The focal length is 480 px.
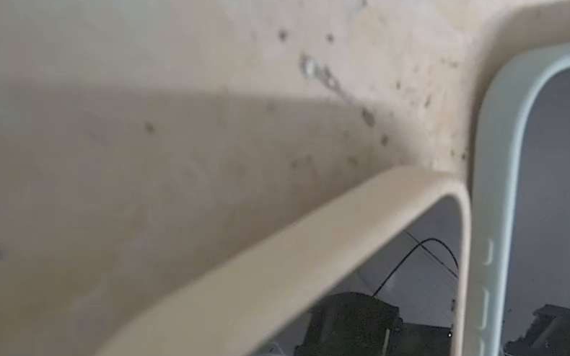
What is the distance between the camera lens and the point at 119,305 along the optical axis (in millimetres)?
65

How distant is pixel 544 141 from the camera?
9.3 cm

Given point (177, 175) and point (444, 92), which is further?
point (444, 92)

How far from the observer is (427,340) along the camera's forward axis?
8.5 cm

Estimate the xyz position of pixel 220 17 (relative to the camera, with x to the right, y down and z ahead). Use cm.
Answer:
(-0.6, -1.7, 6.5)

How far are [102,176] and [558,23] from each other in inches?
3.51

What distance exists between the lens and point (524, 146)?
90 millimetres

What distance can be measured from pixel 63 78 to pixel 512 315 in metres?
0.097

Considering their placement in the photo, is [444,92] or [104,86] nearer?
[104,86]

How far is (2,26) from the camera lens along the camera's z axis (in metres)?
0.055

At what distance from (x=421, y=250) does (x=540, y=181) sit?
0.122ft

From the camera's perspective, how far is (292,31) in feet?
0.227

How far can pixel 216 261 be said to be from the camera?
0.231ft

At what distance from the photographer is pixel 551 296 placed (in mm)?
113

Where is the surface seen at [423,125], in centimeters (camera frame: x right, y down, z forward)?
(2.5, -0.8, 8.5)

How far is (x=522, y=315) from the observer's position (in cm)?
10.7

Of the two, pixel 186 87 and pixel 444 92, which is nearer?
pixel 186 87

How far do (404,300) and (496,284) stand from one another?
0.032m

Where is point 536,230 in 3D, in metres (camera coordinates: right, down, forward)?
(0.056, 0.010, 0.100)

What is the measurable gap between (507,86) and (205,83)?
57mm
